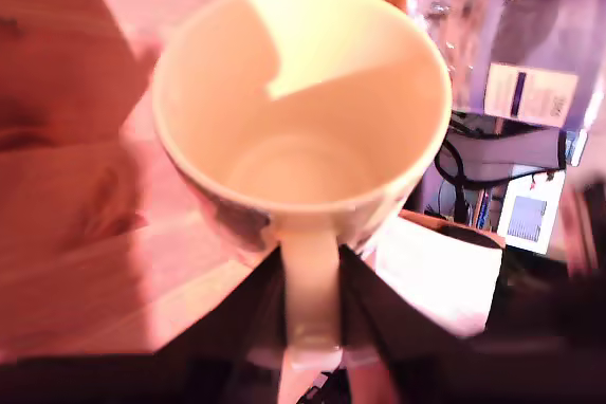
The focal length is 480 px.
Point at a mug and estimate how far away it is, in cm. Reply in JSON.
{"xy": [303, 97], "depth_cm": 18.6}
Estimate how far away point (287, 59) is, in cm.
17.1
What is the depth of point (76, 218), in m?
0.209
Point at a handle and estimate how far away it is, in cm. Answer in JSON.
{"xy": [310, 253], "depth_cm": 11.6}
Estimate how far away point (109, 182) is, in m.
0.221
